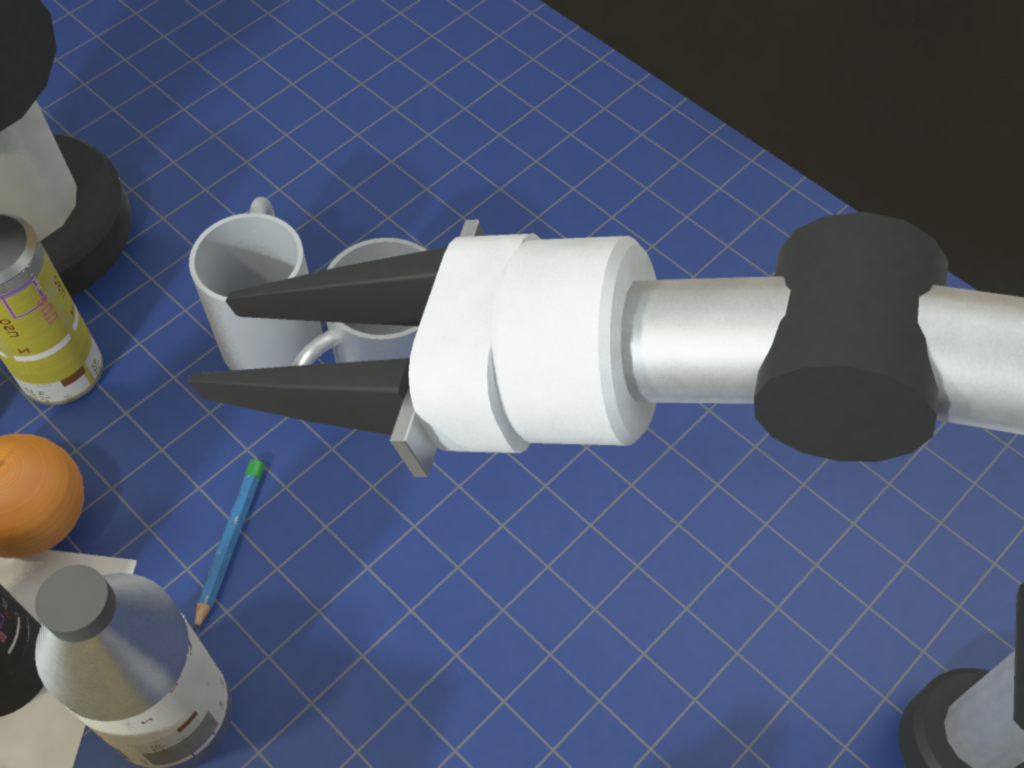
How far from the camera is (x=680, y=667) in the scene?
2.133 feet

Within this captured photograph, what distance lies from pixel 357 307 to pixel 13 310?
0.980ft

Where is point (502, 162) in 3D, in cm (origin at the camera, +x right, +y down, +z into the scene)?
(-0.7, -16.3, 84.7)

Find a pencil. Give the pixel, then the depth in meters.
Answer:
[228, 540], 0.678 meters

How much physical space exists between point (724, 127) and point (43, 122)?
47.9cm

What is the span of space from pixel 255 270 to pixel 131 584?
10.86 inches

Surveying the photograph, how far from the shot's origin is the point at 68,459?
66.6 cm

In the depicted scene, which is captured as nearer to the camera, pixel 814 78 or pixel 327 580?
pixel 327 580

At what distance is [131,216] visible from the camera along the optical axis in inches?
31.95

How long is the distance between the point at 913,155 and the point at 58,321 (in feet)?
4.684

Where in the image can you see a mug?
[243, 265]

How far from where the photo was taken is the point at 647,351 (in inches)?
14.49

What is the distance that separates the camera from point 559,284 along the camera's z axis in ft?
1.206

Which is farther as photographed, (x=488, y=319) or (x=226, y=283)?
(x=226, y=283)

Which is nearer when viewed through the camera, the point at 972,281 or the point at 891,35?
the point at 972,281

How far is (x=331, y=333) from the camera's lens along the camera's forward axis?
68.3 centimetres

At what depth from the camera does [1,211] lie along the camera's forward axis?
28.68 inches

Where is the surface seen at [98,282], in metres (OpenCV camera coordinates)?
(-0.284, -0.070, 0.787)

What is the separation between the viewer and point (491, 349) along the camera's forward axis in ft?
1.231
